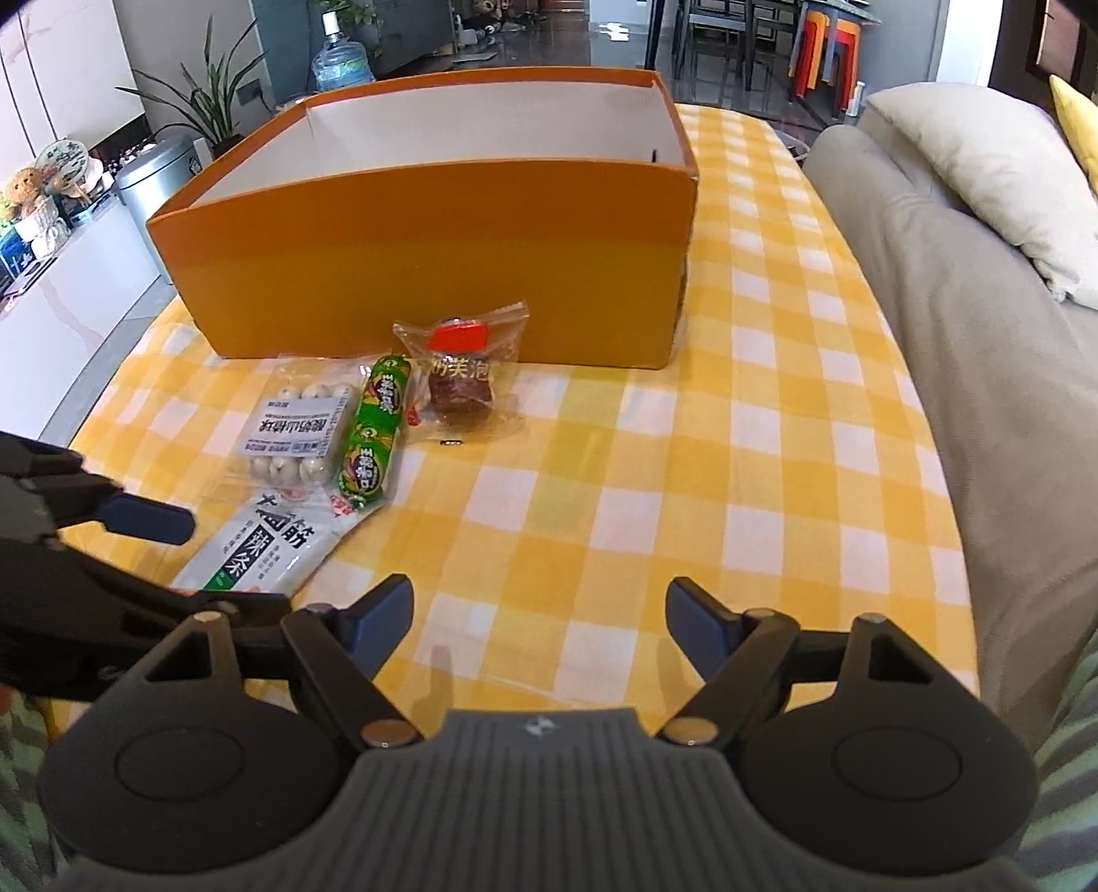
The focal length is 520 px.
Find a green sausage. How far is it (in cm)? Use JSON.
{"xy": [373, 433], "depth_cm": 22.3}
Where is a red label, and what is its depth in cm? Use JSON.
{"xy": [460, 336], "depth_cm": 23.0}
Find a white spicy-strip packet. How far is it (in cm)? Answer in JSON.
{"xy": [263, 543], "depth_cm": 20.6}
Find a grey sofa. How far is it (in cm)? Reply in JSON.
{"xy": [962, 309], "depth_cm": 36.3}
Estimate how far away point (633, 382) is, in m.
0.26
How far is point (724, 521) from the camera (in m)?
0.21
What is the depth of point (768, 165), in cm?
43.7
